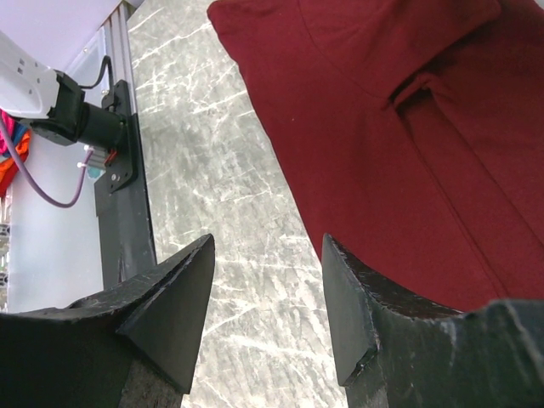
- Compare the depth of the surface at (145, 207) and the surface at (314, 141); which is closer to the camera?
- The surface at (314, 141)
- Is it the surface at (277, 336) or the surface at (479, 207) that's farther from the camera?
- The surface at (277, 336)
- nearer the camera? the surface at (162, 332) or the surface at (433, 269)
- The surface at (162, 332)
